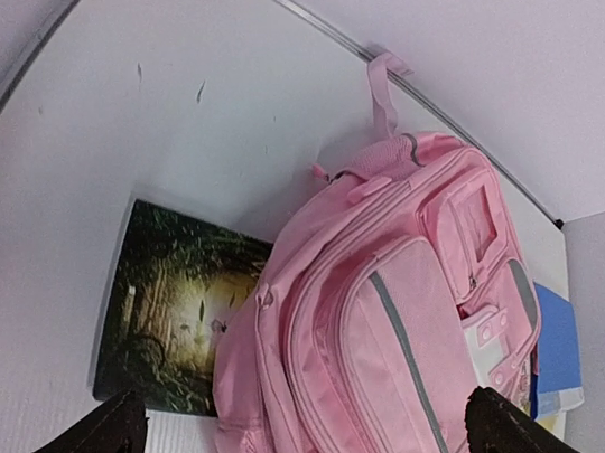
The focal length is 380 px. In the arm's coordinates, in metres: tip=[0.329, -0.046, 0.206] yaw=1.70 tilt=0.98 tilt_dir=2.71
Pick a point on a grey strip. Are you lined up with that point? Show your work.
Grey strip: at (385, 299)
Going straight down, the gripper lands at: (142, 363)
Offset right in the picture ≈ 0.147 m
Offset up in the picture ≈ 0.051 m
Picture right, in the arm's axes = (cos(yaw), sin(yaw)) = (cos(1.70), sin(1.70)) = (-0.129, 0.992)
Picture up, in the arm's axes = (-sin(yaw), cos(yaw)) = (-0.992, -0.129)
Move = offset right × picture right + offset up × picture up = 0.147 × (-0.129, 0.992) + 0.051 × (-0.992, -0.129) = (-0.070, 0.139) m
Goal = tip + move = (0.329, -0.046) + (-0.070, 0.139) = (0.259, 0.093) m
Distance to move = √((-0.070)² + 0.139²) = 0.156 m
Lined up (within 0.02 m)? 0.156 ≥ 0.02, so no
